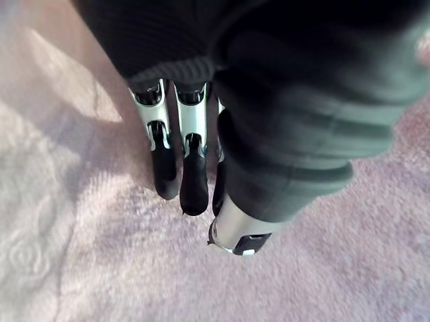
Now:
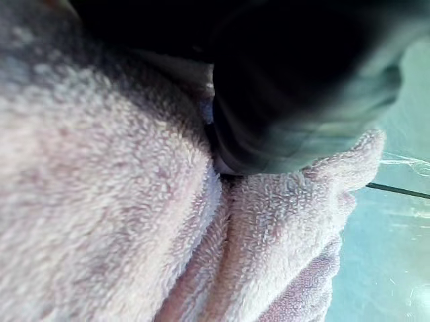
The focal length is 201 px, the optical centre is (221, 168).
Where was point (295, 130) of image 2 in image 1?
moved
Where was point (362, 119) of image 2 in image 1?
moved
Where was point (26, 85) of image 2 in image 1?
out of view
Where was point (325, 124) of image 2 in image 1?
moved
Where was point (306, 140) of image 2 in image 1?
moved
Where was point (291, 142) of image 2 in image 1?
moved
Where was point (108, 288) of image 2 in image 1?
out of view
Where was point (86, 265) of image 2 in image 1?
out of view
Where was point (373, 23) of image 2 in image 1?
on the gripper
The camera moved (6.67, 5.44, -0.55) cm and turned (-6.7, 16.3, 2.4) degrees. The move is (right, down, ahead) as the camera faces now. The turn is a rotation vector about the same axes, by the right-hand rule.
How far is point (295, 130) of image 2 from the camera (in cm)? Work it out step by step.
Match in image 1: it moved, so can't triangulate
Depth by eye: about 6.6 cm
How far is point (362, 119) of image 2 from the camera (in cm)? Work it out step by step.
Match in image 1: it moved, so can't triangulate
Depth by eye: about 6.5 cm
